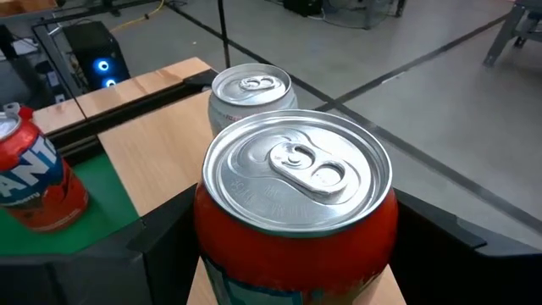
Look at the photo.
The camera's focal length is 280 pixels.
1. The silver lid at (298, 165) less wide than 12 centimeters? Return a boolean.
True
2. Find the distance between the silver lid at (298, 165) and the camera. Measure in centimetres. No need to be exact. Answer in a sentence.
The silver lid at (298, 165) sits 8 centimeters from the camera.
3. which is nearer, the pale silver can at (252, 90) or the red can at (296, 204)
Answer in a sentence.
Of the red can at (296, 204) and the pale silver can at (252, 90), the one nearer the lens is the red can.
